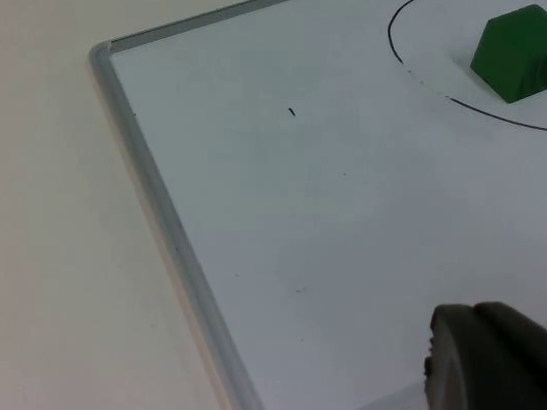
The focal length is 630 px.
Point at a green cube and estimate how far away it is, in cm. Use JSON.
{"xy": [512, 54], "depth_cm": 48.2}
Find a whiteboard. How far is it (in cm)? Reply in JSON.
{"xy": [332, 190], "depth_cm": 46.3}
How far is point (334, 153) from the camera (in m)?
0.484
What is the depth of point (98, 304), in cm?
41.4
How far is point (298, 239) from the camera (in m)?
0.437
